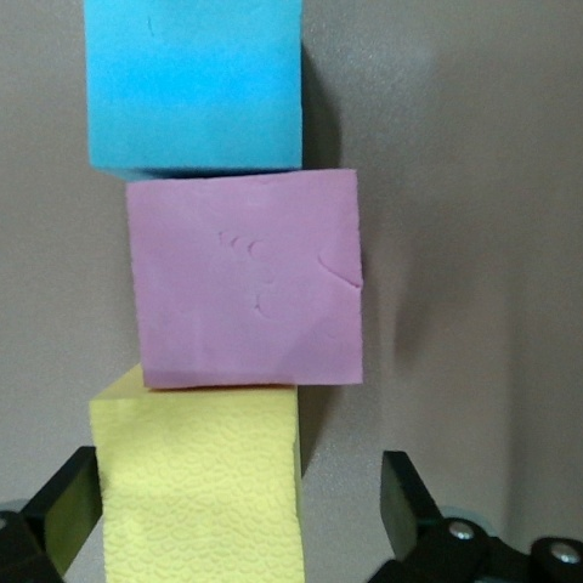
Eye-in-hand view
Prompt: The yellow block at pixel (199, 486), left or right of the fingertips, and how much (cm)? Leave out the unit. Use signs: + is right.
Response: -1.0

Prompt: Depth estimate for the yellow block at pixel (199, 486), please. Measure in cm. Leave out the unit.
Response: 13.3

